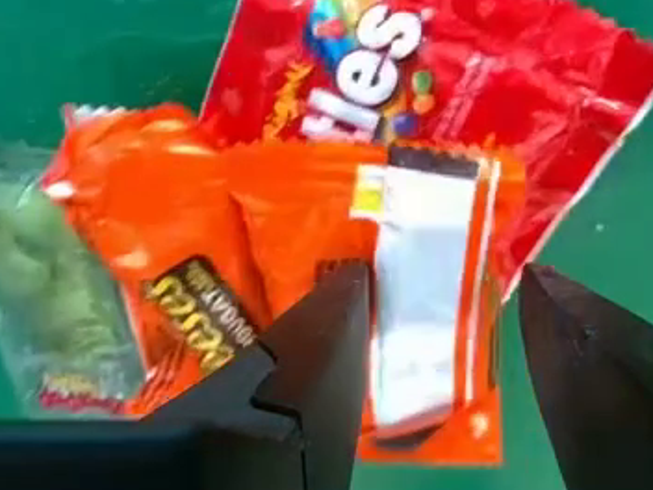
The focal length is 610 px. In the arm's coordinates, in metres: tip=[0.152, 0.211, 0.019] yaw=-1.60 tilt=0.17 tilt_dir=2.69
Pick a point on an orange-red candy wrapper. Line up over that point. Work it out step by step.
Orange-red candy wrapper: at (136, 179)
Spot straight below the gripper: (462, 299)
Error right in the picture ≈ -0.059 m
Error up in the picture ≈ 0.019 m
Picture right, in the arm's axes = (cos(yaw), sin(yaw)) = (cos(-1.60), sin(-1.60)) = (-0.029, -1.000)
Picture up, in the arm's axes = (-sin(yaw), cos(yaw)) = (1.000, -0.029)
Move = error right × picture right + error up × picture up = -0.059 × (-0.029, -1.000) + 0.019 × (1.000, -0.029) = (0.021, 0.058) m
New position = tip + move = (0.152, 0.211) + (0.021, 0.058) = (0.173, 0.269) m
Length of the move = √(0.021² + 0.058²) = 0.062 m
Lined up to begin with (within 0.02 m)? 0.062 ≥ 0.02, so no
